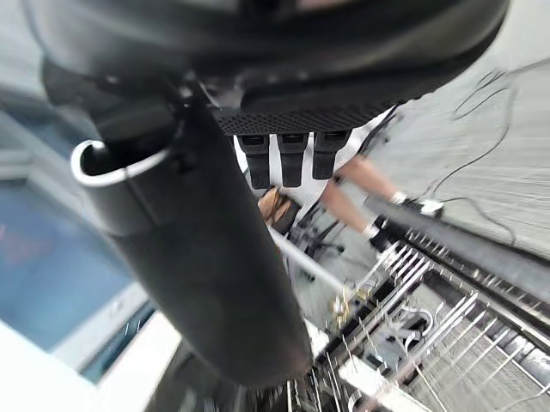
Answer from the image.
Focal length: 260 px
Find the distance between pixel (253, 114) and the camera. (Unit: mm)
73
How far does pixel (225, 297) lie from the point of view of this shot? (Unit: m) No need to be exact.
0.06
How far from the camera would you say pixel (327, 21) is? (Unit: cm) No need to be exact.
4
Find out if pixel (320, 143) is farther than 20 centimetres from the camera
no
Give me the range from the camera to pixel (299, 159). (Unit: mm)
160
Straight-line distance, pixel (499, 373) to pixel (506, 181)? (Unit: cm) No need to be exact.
102
